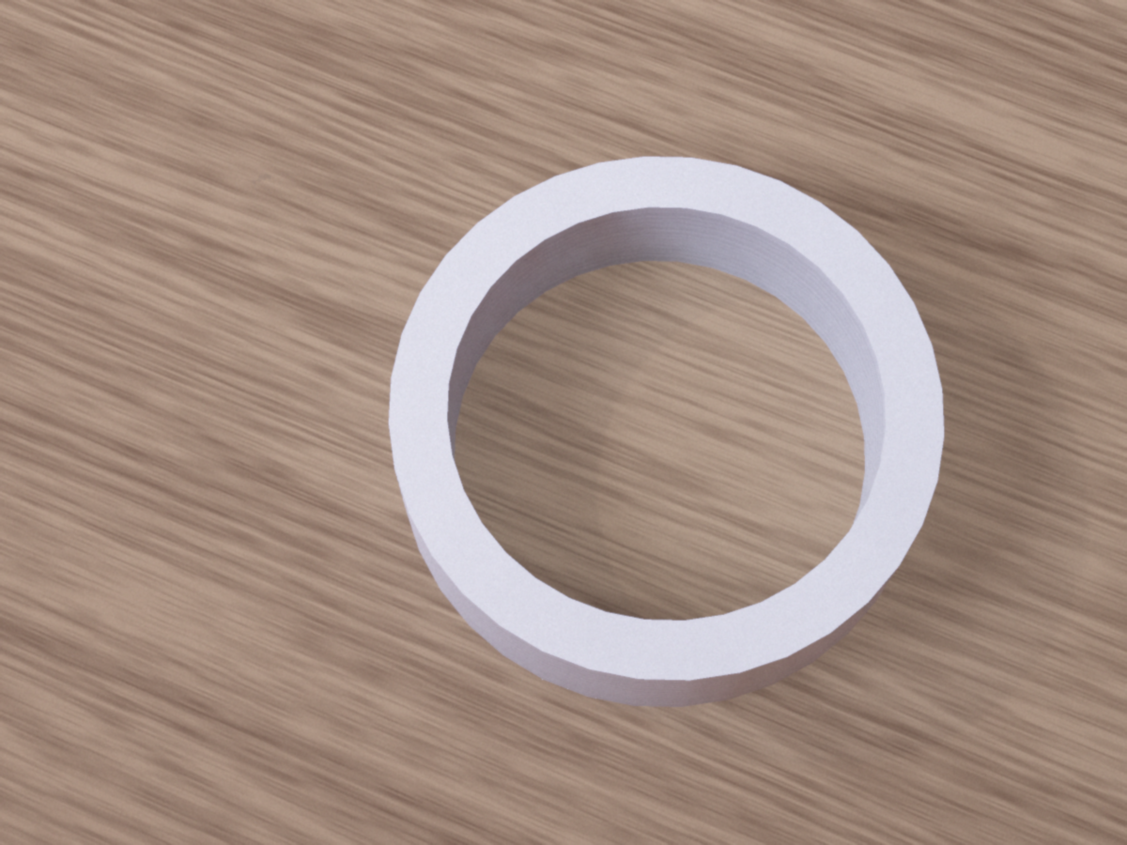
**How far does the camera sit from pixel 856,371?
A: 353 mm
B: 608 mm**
A: 353 mm

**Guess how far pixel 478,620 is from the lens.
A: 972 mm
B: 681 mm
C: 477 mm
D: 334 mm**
D: 334 mm

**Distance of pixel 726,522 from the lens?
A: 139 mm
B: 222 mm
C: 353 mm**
C: 353 mm

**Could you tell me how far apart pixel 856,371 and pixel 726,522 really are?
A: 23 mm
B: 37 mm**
B: 37 mm

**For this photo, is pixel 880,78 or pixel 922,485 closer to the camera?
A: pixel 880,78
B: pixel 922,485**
B: pixel 922,485

